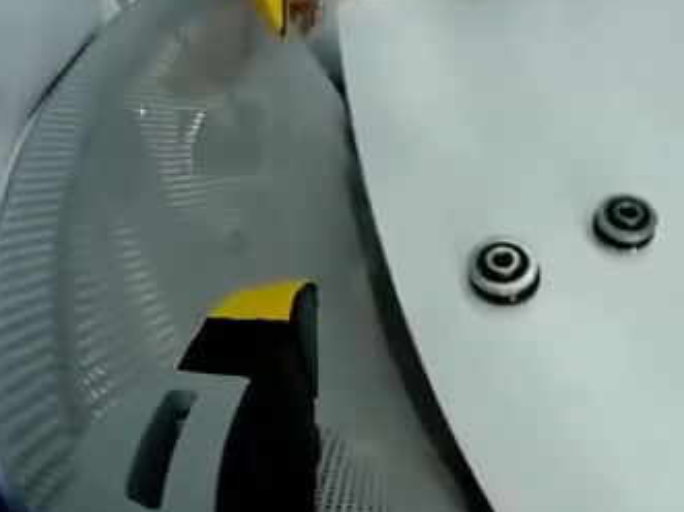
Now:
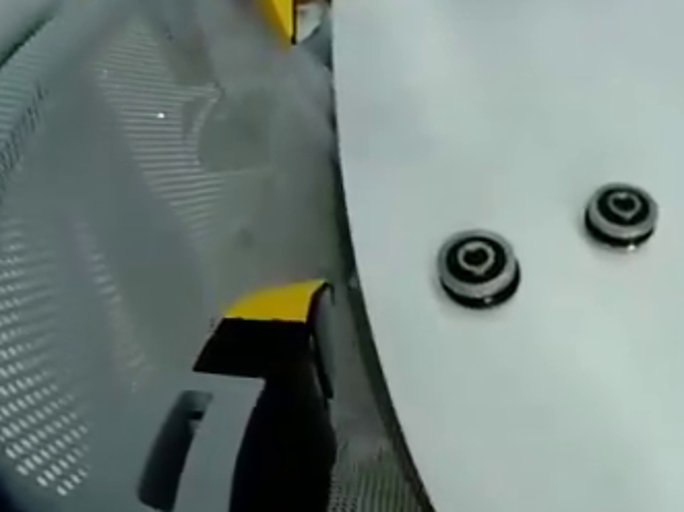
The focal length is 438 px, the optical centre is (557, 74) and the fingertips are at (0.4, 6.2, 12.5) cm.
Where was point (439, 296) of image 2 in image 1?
[468, 295]
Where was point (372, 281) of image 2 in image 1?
[404, 282]
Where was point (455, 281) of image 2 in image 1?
[485, 282]
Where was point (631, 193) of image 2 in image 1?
[634, 202]
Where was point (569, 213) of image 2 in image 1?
[578, 220]
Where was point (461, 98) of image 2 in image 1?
[471, 112]
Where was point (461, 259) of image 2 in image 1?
[490, 261]
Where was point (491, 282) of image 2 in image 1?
[517, 283]
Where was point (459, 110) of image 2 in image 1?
[470, 124]
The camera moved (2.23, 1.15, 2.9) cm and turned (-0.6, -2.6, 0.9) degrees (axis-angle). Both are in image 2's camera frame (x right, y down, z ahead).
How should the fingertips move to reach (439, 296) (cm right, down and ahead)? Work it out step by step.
Match in image 1: (468, 295)
Lens distortion: too large to triangulate
Estimated depth ≈ 20.4 cm
Right of the camera ≈ -6.2 cm
Down from the camera ≈ 11.7 cm
Offset = (right, down, depth) - fingertips = (-6.2, 11.7, 20.4) - (0.4, 6.2, 12.5) = (-6.6, 5.5, 7.9) cm
Between the fingers? no
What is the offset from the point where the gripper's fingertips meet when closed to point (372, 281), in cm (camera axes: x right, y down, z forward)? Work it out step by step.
Match in image 1: (404, 282)
Lens distortion: too large to triangulate
Estimated depth ≈ 20.6 cm
Right of the camera ≈ -10.1 cm
Down from the camera ≈ 11.4 cm
Offset = (right, down, depth) - fingertips = (-10.1, 11.4, 20.6) - (0.4, 6.2, 12.5) = (-10.5, 5.2, 8.1) cm
Between the fingers? no
